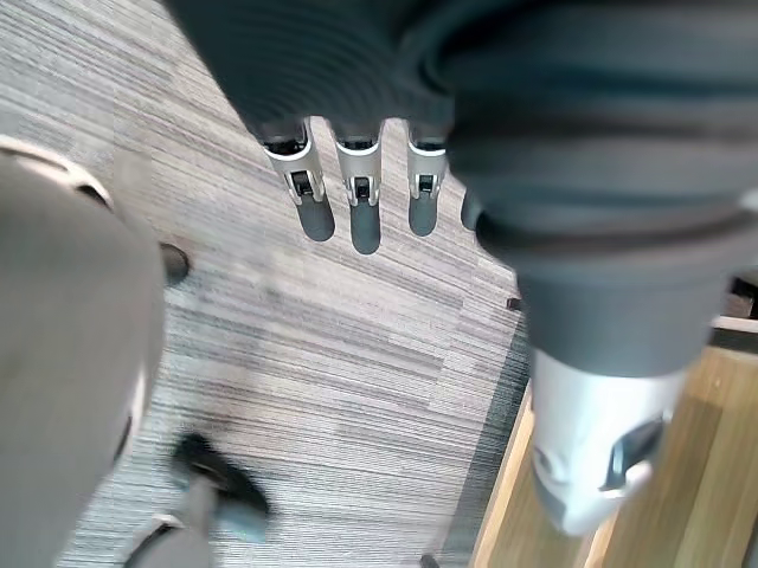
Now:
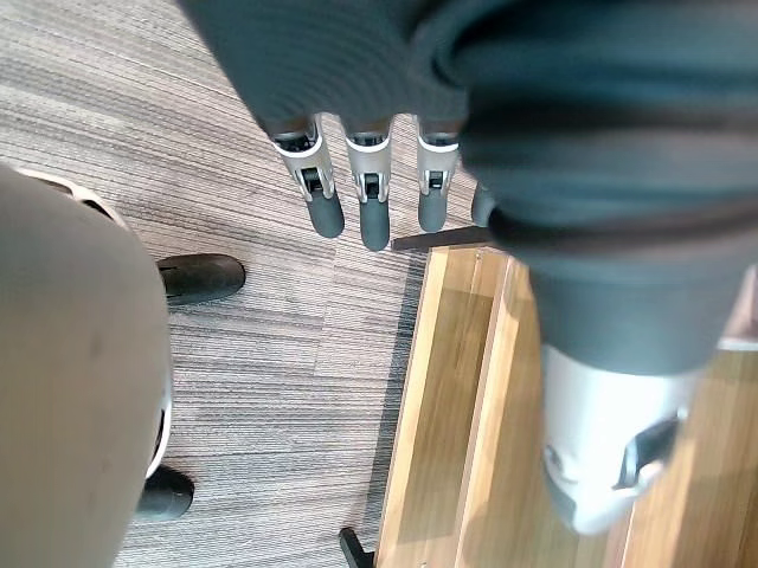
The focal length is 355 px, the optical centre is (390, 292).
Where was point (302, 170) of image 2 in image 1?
on the gripper
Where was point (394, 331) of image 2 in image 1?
[496, 380]
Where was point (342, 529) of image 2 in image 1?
[424, 555]
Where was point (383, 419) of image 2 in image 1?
[474, 459]
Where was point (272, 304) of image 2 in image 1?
[408, 342]
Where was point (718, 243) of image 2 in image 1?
on the gripper
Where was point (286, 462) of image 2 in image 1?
[392, 484]
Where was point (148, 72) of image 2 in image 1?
hidden
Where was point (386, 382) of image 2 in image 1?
[482, 425]
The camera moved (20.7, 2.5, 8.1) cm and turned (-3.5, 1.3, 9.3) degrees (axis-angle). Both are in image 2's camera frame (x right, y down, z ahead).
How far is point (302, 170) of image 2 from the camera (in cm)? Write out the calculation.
Same point in image 1: it moves with the camera, so can't triangulate
Depth ≈ 14.2 cm
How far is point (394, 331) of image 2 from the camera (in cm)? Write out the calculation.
Same point in image 1: (496, 380)
Lens distortion: small
Without the rotation = (496, 380) rotated by (3.5, -1.3, -9.3) degrees = (497, 340)
Disparity in x = 497 − 394 = 103 px
Pixels from centre = 497 − 390 = 107 px
Depth = (focal length × move right − pixels from centre × move ahead) ÷ disparity = (355 × 20.7 − 107 × 8.1) ÷ 103 = (7348.5 − 866.7) ÷ 103 = 6481.8 ÷ 103 = 62.9 cm
